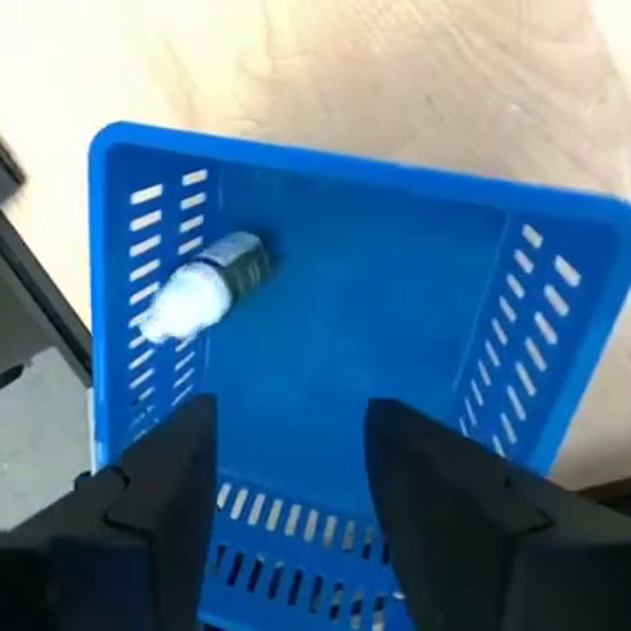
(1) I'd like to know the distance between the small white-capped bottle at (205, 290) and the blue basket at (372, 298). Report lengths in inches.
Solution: roughly 2.3 in
